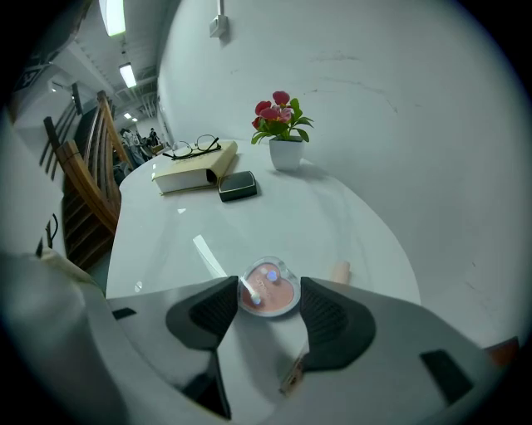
Q: Determine whether the heart-shaped blush compact seen at 268,293 or the black compact seen at 238,185 is closer to the camera.
A: the heart-shaped blush compact
Q: Looking at the picture, what's the actual width of the black compact seen at 238,185?
A: 6.6 centimetres
Q: Work out how far the beige tube is from the camera's viewpoint.
A: 11.1 centimetres
Q: Which is at less depth: the book or the white table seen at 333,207?
A: the white table
